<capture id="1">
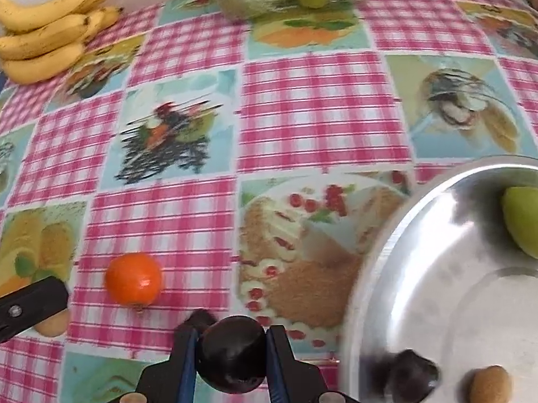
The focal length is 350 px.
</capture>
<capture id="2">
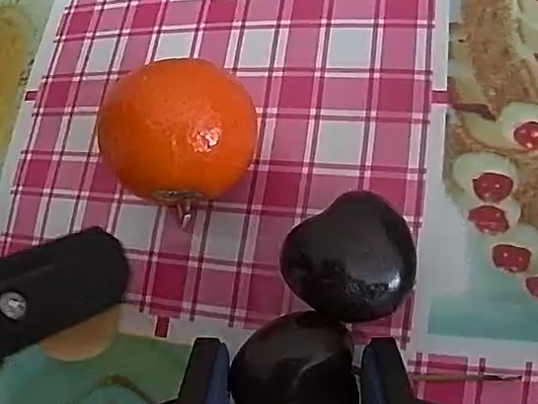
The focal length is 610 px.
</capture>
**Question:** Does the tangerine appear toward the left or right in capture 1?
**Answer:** left

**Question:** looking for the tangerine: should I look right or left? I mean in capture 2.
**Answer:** left

